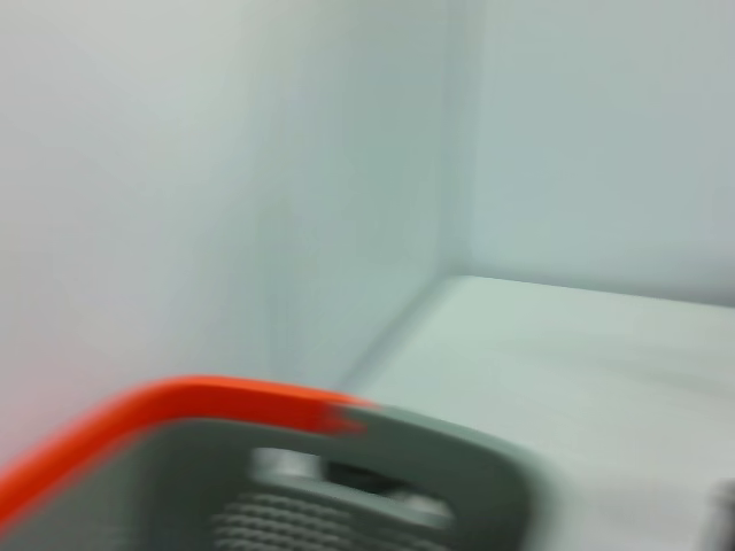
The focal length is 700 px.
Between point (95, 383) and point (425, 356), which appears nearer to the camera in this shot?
point (95, 383)

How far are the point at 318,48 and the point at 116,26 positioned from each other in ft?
0.698

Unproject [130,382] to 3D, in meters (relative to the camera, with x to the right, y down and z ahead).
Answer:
(-0.146, 0.065, 0.447)

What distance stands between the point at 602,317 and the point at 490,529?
0.492 metres

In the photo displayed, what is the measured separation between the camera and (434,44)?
0.769 meters

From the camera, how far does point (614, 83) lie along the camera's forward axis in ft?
2.404

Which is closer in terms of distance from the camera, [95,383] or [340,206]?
[95,383]

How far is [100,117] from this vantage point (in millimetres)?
392

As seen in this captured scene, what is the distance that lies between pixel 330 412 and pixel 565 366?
402mm

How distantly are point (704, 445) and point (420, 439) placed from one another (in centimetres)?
35.8

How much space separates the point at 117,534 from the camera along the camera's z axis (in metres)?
0.407

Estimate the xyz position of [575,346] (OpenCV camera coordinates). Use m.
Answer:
(0.226, 0.069, 0.735)

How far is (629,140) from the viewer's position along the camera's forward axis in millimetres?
755

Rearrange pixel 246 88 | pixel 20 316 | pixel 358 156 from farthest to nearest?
pixel 358 156
pixel 246 88
pixel 20 316

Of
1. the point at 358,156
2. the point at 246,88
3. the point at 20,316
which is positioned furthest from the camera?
the point at 358,156

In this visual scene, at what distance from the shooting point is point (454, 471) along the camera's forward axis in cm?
33.8

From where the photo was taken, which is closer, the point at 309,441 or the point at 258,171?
the point at 309,441

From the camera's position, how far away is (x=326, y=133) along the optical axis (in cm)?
60.6

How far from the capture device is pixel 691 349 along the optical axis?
70.9 centimetres

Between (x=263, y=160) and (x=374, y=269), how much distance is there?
0.237 m

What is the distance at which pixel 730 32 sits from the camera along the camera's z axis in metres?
0.669

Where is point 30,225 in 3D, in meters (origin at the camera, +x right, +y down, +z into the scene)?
(-0.171, -0.028, 0.366)

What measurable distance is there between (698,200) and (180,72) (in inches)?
22.52
